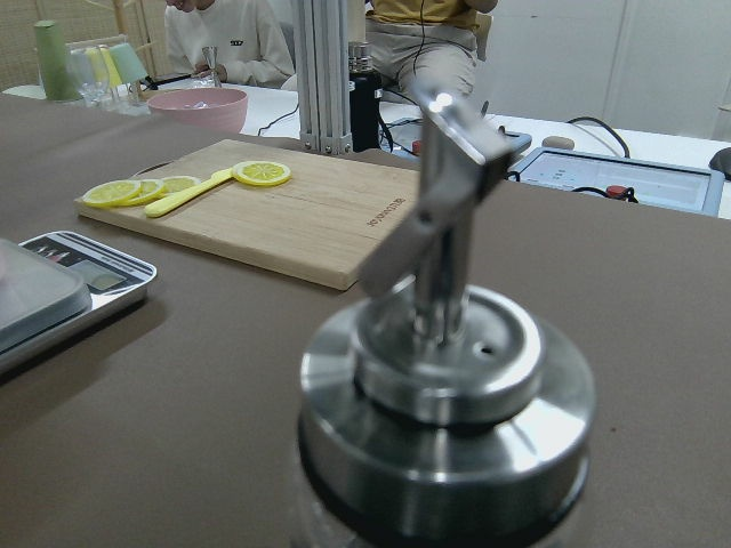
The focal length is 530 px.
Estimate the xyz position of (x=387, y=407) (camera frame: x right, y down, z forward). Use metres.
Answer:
(0.004, 0.024, 0.092)

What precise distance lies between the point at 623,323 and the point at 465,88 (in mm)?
1338

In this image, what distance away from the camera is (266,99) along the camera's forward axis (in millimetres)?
1483

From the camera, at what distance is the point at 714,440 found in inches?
11.23

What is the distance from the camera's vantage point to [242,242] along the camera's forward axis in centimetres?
45.8

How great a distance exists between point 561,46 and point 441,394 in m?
2.488

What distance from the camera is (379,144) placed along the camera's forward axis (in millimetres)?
830

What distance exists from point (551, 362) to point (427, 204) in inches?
1.58

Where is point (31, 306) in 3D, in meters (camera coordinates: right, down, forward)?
(-0.216, 0.022, 0.339)

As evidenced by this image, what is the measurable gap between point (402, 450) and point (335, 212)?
0.430m

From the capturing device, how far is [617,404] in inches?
12.18

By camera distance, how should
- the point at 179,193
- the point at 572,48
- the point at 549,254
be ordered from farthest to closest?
the point at 572,48 > the point at 179,193 > the point at 549,254

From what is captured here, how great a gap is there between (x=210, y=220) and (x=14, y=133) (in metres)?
0.548

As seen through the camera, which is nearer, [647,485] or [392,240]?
[392,240]

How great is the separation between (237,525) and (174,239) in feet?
1.015

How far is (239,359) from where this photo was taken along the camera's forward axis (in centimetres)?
34.9

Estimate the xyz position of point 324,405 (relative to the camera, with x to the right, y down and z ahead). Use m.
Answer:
(-0.008, 0.025, 0.098)

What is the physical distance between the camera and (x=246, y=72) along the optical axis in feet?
6.121

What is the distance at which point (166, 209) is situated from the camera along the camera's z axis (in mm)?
508

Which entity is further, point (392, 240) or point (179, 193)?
point (179, 193)

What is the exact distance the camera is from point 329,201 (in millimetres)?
534

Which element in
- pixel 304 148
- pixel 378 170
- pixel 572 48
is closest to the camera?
pixel 378 170

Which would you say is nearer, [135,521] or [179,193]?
[135,521]
